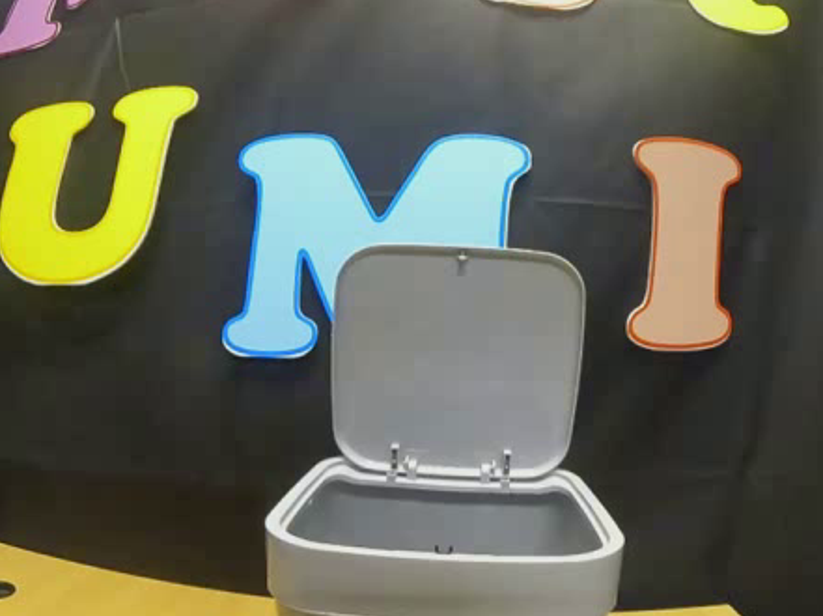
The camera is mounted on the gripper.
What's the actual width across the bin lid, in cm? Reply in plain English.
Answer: Somewhere near 19.1 cm.
